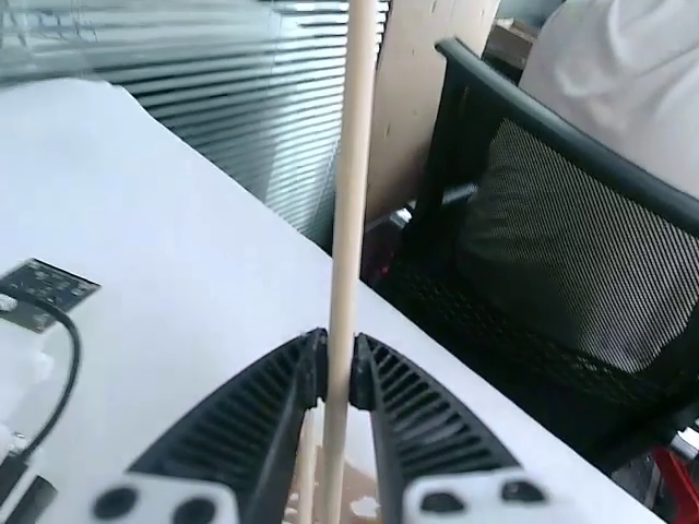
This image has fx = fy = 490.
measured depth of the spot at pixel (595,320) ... 57.2 cm.
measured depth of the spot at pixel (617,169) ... 47.8 cm.
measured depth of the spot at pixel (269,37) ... 81.2 cm.
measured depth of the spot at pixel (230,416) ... 9.7 cm.
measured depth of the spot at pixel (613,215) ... 51.0 cm.
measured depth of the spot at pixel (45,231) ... 43.1 cm.
